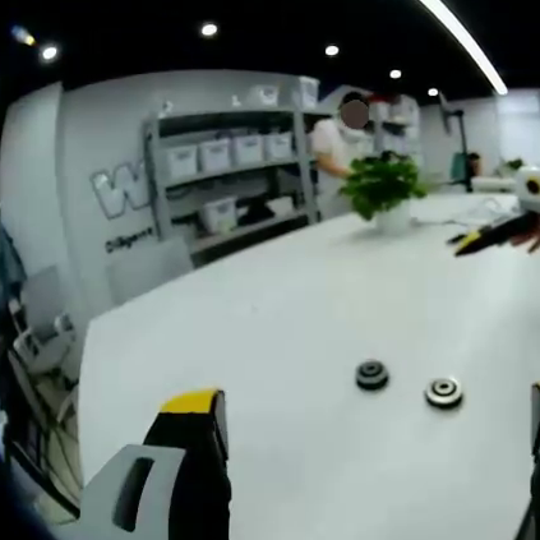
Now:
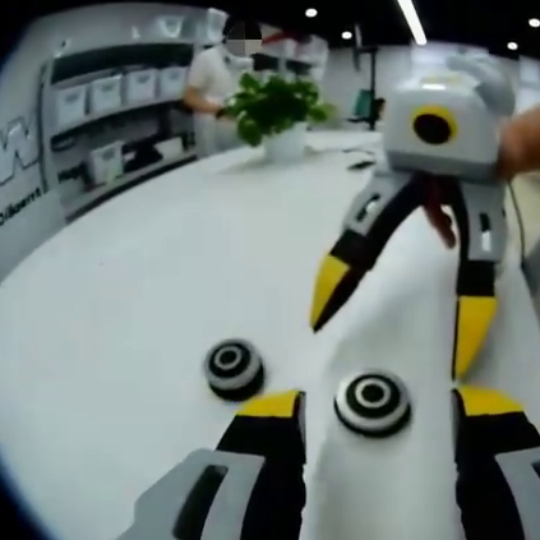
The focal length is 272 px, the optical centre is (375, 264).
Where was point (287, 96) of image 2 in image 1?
[392, 180]
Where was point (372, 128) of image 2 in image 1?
[469, 189]
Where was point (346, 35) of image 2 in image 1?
[432, 92]
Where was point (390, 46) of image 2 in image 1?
[473, 100]
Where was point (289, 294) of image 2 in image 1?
[404, 338]
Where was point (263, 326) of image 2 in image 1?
[388, 355]
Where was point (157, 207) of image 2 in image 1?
[291, 268]
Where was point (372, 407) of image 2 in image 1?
[443, 393]
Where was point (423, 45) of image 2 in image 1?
[504, 94]
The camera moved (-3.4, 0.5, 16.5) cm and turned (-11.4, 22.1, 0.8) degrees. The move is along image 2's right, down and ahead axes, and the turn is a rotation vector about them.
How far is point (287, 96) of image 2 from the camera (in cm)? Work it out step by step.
In image 1: (392, 180)
Lens distortion: too large to triangulate
Estimated depth ≈ 64.1 cm
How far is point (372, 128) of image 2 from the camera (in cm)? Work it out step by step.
In image 1: (469, 189)
Lens distortion: too large to triangulate
Estimated depth ≈ 198.6 cm
